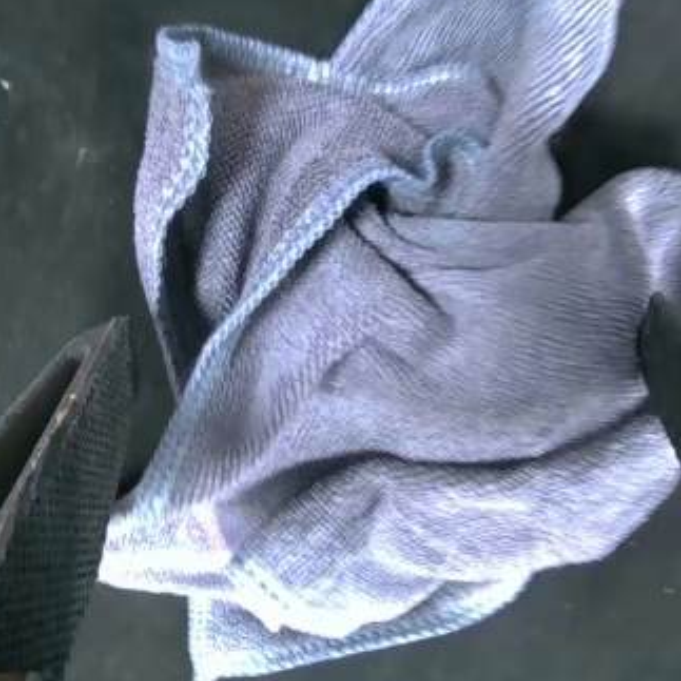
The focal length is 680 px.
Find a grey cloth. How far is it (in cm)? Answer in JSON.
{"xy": [414, 454], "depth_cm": 13.5}
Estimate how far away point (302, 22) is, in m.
0.14
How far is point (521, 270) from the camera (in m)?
0.12
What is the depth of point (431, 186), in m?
0.13
